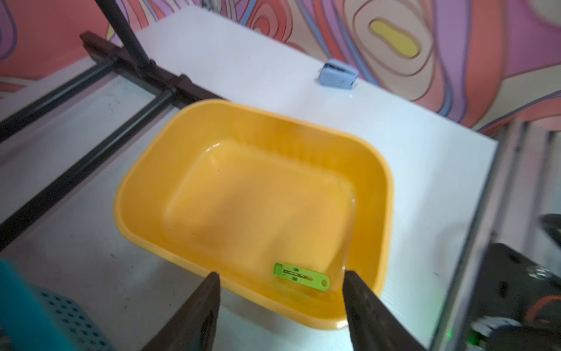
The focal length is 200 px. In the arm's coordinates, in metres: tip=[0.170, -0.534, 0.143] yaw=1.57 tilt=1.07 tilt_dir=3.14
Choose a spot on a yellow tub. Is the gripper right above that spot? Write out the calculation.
Yellow tub: at (142, 194)
Spot straight below the gripper: (281, 295)
Offset right in the picture ~ -0.141 m
Offset up in the picture ~ 0.083 m
Picture right, in the arm's axes = (cos(yaw), sin(yaw)) = (cos(1.57), sin(1.57)) = (0.001, 1.000)
Picture up, in the arm's axes = (-sin(yaw), cos(yaw)) = (-1.000, 0.001)
Move = offset right * picture right + offset up * picture up = -0.141 * (0.001, 1.000) + 0.083 * (-1.000, 0.001) = (-0.083, -0.141) m
Goal = tip + move = (0.170, -0.534) + (-0.083, -0.141) = (0.087, -0.675) m
Distance to move = sqrt((-0.083)**2 + (-0.141)**2) = 0.164 m
Lined up (within 0.02 m)? 0.164 >= 0.02, so no
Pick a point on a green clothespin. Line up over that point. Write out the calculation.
Green clothespin: at (301, 276)
Spot straight below the gripper: (281, 295)
Offset right in the picture ~ 0.018 m
Offset up in the picture ~ 0.016 m
Picture right, in the arm's axes = (cos(yaw), sin(yaw)) = (cos(1.57), sin(1.57)) = (0.001, 1.000)
Picture up, in the arm's axes = (-sin(yaw), cos(yaw)) = (-1.000, 0.001)
Move = offset right * picture right + offset up * picture up = 0.018 * (0.001, 1.000) + 0.016 * (-1.000, 0.001) = (-0.016, 0.018) m
Goal = tip + move = (0.170, -0.534) + (-0.016, 0.018) = (0.154, -0.516) m
Distance to move = sqrt((-0.016)**2 + 0.018**2) = 0.024 m
Lined up to begin with (within 0.02 m)? 0.024 >= 0.02, so no
